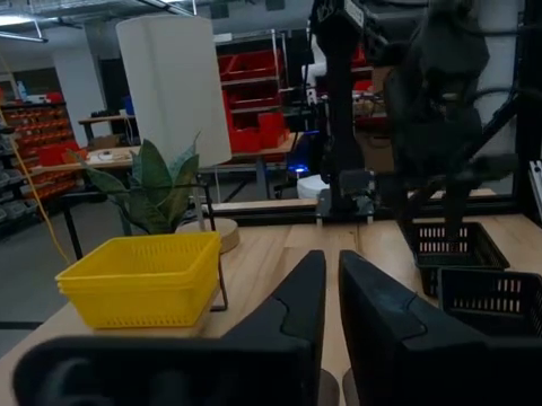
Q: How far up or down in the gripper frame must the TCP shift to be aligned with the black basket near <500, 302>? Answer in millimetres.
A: Go 211 mm down.
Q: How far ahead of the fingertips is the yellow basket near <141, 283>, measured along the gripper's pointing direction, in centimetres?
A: It's 23.4 cm.
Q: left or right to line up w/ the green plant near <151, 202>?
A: My answer: left.
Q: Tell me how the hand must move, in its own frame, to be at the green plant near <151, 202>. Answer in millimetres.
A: Go 218 mm to the left, 108 mm down and 368 mm forward.
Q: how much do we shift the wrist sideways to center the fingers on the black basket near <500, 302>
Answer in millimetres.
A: Should be 232 mm to the right.
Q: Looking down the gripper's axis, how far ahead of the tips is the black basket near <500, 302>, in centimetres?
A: Roughly 28.7 cm ahead of the tips.
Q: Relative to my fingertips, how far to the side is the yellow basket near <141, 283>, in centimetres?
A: My estimate is 18.2 cm to the left.
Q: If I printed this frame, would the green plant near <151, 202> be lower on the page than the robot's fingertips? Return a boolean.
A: False.
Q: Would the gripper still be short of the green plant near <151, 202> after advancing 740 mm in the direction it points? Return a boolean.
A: false
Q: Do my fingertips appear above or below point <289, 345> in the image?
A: The fingertips appear above point <289, 345> in the image.
